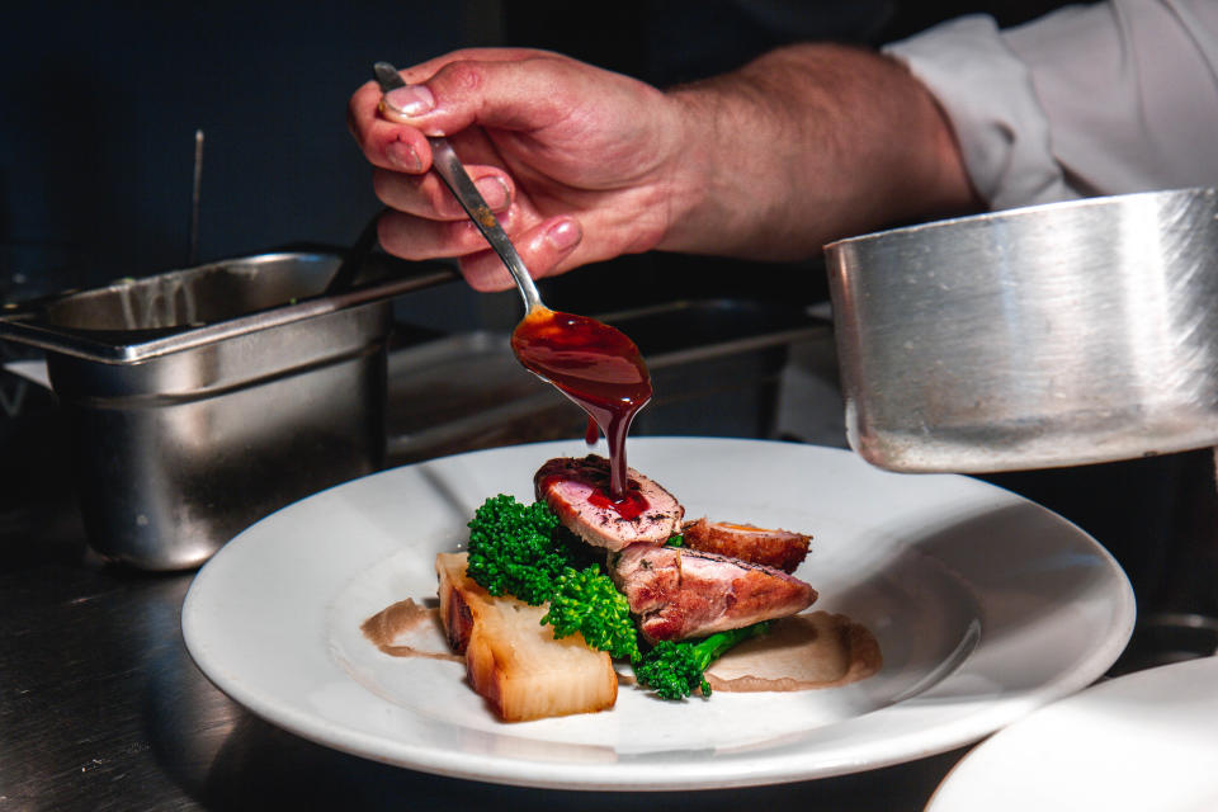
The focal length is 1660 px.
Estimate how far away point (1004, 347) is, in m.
0.418
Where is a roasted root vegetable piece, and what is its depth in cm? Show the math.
Pixel: (519, 652)
Edge pixels: (435, 570), (604, 709)
Apparent size = sqrt((604 - 435)^2 + (709 - 570)^2) = 219 px
Actual size: about 6.7 cm
Distance = focal length * actual size / apparent size = 1660 * 6.7 / 219 = 50.8 cm
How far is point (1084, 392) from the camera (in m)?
0.416
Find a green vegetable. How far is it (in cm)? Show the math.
Pixel: (548, 574)
Edge pixels: (475, 513), (638, 651)
Apparent size = sqrt((638 - 475)^2 + (651 - 513)^2) = 214 px
Actual size: about 7.0 cm
Distance = focal length * actual size / apparent size = 1660 * 7.0 / 214 = 54.3 cm
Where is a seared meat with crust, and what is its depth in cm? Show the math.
Pixel: (702, 590)
Edge pixels: (613, 580), (811, 600)
Apparent size = sqrt((811 - 613)^2 + (600 - 580)^2) = 199 px
Actual size: about 6.4 cm
Distance = focal length * actual size / apparent size = 1660 * 6.4 / 199 = 53.4 cm
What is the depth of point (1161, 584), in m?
0.607
